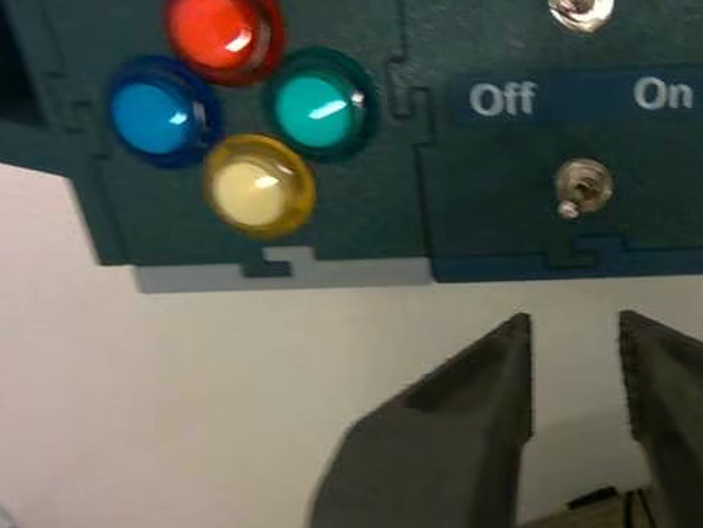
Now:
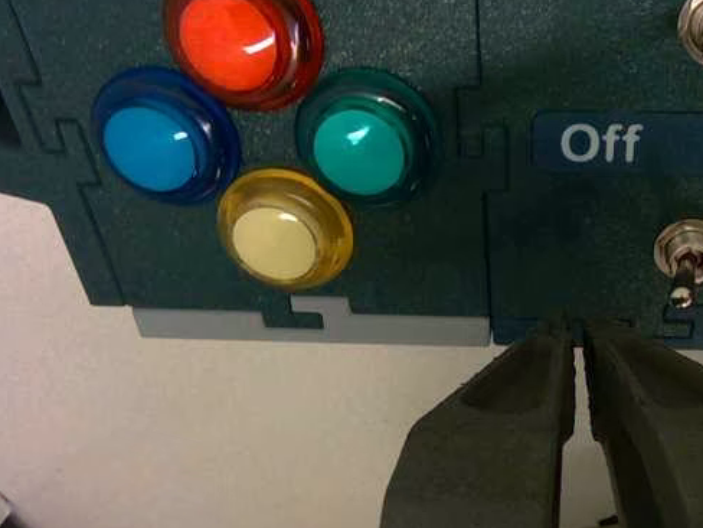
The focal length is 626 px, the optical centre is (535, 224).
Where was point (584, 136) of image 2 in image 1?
[489, 93]
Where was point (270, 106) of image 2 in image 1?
[244, 81]
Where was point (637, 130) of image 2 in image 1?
[530, 87]
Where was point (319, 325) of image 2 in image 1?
[289, 273]
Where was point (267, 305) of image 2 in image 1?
[245, 257]
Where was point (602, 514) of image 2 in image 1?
[574, 495]
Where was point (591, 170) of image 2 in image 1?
[498, 122]
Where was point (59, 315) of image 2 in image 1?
[64, 319]
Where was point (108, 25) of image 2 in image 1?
[119, 24]
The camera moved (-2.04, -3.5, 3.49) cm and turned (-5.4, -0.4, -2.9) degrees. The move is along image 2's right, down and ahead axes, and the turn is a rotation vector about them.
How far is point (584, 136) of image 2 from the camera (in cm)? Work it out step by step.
In image 1: (489, 93)
Lens distortion: small
Without the rotation = (489, 93) rotated by (5.4, 0.4, 2.9) degrees = (501, 28)
Disparity in y = 28 - 136 = -108 px
Pixels from centre = 28 - 224 = -196 px
Depth = (focal length * move down - pixels from centre * move ahead) / disparity = (626 * (-3.5) - (-196) * 3.49) / (-108) = (-2191 - (-684.04)) / (-108) = -1506.96 / (-108) = 14.0 cm
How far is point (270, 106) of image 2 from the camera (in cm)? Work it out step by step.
In image 1: (244, 81)
Lens distortion: small
Without the rotation = (244, 81) rotated by (5.4, 0.4, 2.9) degrees = (251, 3)
Disparity in y = 3 - 106 = -103 px
Pixels from centre = 3 - 224 = -221 px
Depth = (focal length * move down - pixels from centre * move ahead) / disparity = (626 * (-3.5) - (-221) * 3.49) / (-103) = (-2191 - (-771.29)) / (-103) = -1419.71 / (-103) = 13.8 cm
